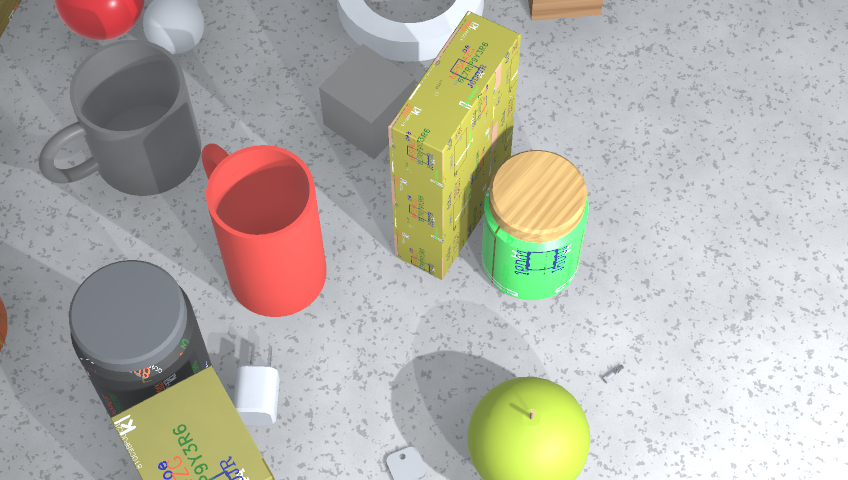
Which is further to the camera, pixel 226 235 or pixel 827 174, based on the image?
pixel 827 174

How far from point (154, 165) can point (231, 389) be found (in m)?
0.162

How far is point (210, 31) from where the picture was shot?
3.574 ft

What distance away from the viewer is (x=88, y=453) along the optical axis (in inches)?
36.83

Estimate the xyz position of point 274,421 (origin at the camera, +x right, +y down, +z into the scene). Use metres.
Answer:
(-0.095, 0.115, 0.937)

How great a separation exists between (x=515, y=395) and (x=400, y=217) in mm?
143

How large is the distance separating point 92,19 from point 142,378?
315mm

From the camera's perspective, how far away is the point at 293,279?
0.939 m

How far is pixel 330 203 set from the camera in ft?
3.346

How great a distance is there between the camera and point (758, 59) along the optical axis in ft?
3.523

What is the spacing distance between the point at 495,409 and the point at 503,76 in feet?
0.657

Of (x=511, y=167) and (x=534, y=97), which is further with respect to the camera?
(x=534, y=97)

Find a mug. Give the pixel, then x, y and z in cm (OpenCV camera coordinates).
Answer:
(129, 102), at (-20.9, -9.7, 104.6)

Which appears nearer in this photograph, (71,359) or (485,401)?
(485,401)

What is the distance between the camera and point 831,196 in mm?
1019

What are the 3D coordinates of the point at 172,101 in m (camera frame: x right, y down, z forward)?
(-0.178, -0.098, 1.042)

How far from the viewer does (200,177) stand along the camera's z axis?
103.1cm

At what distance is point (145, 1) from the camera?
110.3 cm
